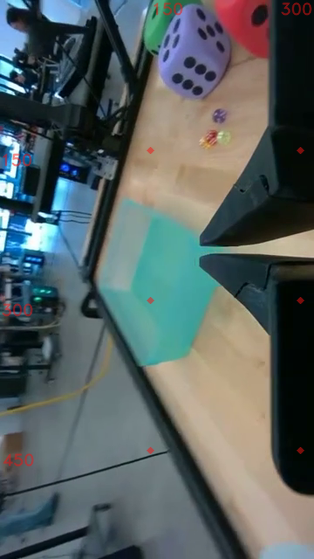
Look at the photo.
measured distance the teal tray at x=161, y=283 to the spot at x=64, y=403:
3.97 meters
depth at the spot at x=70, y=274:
4.36 meters
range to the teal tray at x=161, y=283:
0.48 meters
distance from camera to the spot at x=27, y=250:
5.33 meters
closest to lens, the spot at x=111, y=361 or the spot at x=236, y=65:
The spot at x=236, y=65
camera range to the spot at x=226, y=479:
0.31 meters
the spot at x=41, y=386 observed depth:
5.05 meters
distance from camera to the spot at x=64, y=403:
3.81 meters
